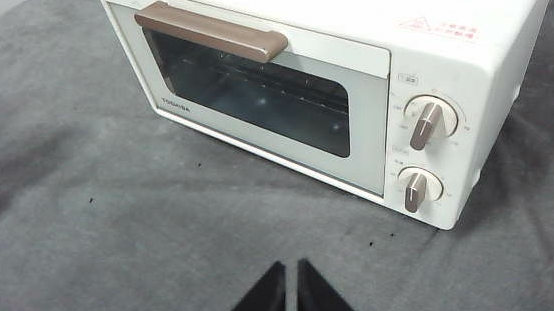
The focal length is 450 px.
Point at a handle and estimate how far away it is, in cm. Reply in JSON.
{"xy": [255, 44], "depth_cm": 33.6}
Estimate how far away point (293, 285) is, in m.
0.407
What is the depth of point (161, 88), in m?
0.522
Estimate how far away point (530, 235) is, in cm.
40.9
